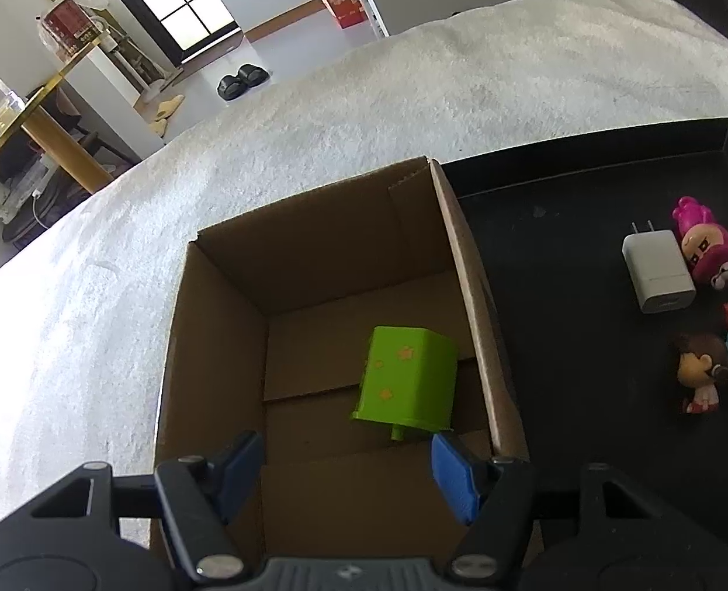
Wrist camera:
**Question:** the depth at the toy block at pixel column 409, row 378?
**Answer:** 0.199 m.

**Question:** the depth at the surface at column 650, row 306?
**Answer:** 0.213 m.

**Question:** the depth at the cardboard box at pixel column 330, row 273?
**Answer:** 0.276 m.

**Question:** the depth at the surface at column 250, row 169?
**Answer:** 0.493 m.

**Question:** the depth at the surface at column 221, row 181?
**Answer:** 0.507 m.

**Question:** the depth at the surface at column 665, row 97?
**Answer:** 0.307 m.

